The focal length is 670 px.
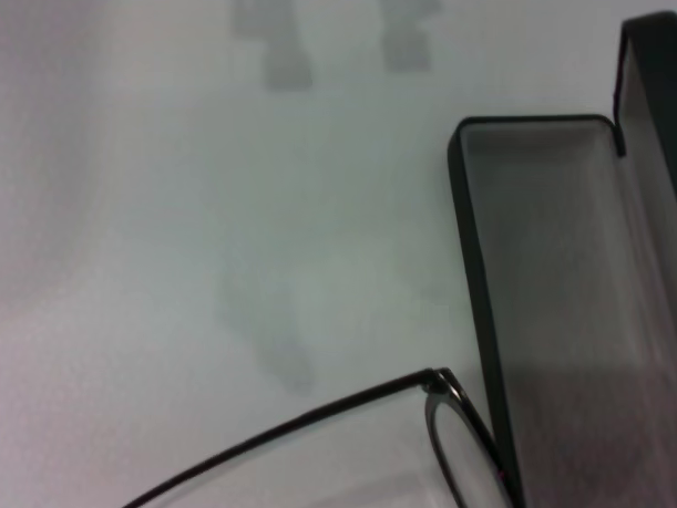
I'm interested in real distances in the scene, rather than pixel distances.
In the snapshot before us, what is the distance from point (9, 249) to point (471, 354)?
0.574 feet

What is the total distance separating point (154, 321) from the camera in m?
0.245

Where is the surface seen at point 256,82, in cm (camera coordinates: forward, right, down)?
(27.9, -3.4, -7.1)

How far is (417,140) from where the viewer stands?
28.0cm

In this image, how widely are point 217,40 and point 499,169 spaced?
0.129 m

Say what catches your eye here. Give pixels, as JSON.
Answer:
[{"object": "case", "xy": [483, 323]}, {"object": "glasses", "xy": [433, 403]}]

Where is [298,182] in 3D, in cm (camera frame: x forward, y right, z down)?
(26.9, -1.6, -2.9)

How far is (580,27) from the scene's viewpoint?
1.008 ft

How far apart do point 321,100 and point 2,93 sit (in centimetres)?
12.3

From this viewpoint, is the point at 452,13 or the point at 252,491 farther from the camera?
the point at 452,13

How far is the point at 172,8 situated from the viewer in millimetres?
284

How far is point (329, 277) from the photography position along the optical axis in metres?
0.259

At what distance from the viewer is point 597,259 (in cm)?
27.4

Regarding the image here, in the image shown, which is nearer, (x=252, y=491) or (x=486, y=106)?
(x=252, y=491)

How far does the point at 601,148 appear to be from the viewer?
28.0 centimetres

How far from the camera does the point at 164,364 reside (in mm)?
241

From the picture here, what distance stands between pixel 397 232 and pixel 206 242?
2.95 inches
